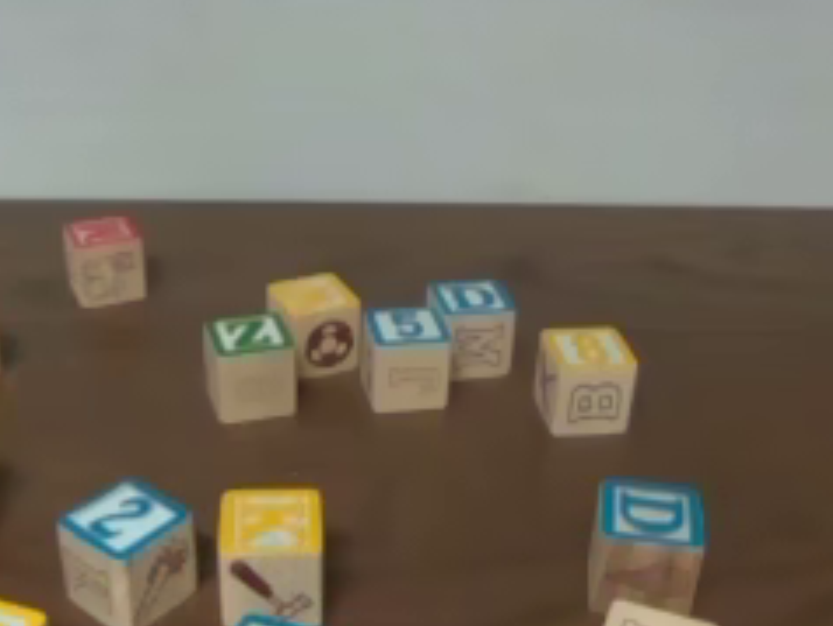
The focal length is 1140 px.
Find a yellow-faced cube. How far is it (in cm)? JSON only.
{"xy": [582, 375], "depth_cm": 42.7}
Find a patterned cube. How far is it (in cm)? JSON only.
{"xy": [124, 536], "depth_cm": 33.3}
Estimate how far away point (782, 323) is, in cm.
52.5
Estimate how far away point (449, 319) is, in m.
0.45
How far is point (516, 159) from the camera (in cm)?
62.1
